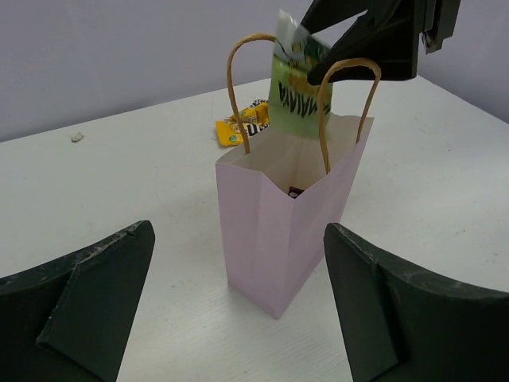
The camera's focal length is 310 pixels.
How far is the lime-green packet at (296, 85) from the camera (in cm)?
26.0
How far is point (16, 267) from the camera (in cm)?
42.1
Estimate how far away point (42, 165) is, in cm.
55.9
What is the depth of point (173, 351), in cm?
35.3
